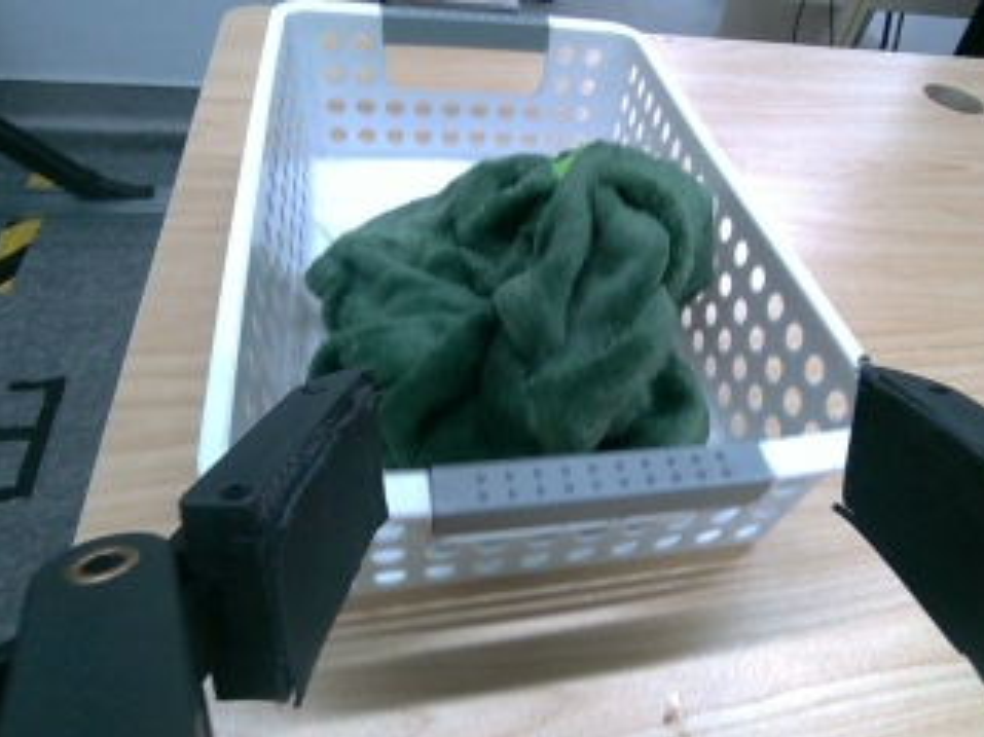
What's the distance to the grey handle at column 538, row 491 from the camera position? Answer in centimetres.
14.7cm or so.
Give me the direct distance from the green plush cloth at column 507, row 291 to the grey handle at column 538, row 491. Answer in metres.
I'd say 0.065m.
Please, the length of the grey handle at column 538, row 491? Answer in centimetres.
7.9cm.
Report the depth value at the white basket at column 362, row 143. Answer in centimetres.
The camera is 34.1cm from the white basket at column 362, row 143.
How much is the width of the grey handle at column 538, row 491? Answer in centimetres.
Something like 1.4cm.
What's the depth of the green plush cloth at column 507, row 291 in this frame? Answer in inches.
Roughly 7.4in.
